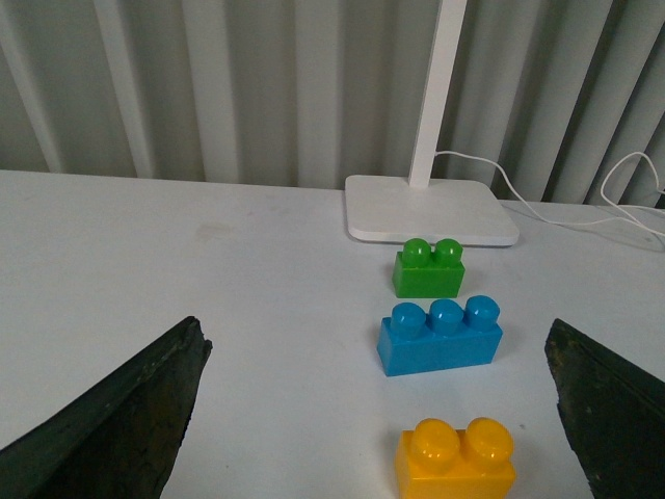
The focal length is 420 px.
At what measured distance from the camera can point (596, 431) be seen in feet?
0.270

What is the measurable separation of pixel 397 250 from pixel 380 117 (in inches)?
9.97

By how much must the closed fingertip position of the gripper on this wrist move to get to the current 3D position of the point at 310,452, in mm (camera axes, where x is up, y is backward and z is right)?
(-117, -182, -25)

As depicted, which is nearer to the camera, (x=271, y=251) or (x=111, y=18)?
(x=271, y=251)

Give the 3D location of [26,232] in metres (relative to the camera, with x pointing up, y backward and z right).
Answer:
(0.028, -0.505, -0.376)

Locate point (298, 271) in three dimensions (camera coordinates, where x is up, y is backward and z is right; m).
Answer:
(-0.018, -0.461, -0.037)

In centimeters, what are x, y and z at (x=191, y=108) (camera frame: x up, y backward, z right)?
(23.1, -65.0, -22.1)

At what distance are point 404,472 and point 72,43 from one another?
27.49 inches

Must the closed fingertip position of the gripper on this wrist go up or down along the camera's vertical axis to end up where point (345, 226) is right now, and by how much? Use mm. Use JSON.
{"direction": "up", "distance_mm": 57}

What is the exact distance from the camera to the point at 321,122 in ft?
2.038

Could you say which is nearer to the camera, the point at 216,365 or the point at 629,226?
the point at 216,365

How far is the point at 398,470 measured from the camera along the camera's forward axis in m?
0.259

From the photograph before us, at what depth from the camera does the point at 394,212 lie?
0.547 metres

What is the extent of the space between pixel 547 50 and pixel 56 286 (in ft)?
2.222

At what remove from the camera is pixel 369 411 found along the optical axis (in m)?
0.314

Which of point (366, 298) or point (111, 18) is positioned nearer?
point (366, 298)

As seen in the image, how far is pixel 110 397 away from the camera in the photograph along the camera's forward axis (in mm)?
70

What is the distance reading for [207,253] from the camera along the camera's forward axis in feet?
1.586

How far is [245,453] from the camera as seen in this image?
0.282 metres

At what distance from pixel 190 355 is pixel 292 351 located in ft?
0.914

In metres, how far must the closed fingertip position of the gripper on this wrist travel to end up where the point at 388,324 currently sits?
0.243

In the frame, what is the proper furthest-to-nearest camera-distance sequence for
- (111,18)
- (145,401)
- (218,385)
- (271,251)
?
1. (111,18)
2. (271,251)
3. (218,385)
4. (145,401)

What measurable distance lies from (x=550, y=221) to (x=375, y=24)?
0.370 meters

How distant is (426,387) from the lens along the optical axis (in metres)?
0.334

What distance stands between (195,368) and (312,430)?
8.96 inches

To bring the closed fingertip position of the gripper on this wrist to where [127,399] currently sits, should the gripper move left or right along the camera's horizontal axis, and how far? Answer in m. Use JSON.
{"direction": "left", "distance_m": 0.045}

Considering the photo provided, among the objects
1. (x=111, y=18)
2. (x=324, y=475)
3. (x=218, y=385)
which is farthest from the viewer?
(x=111, y=18)
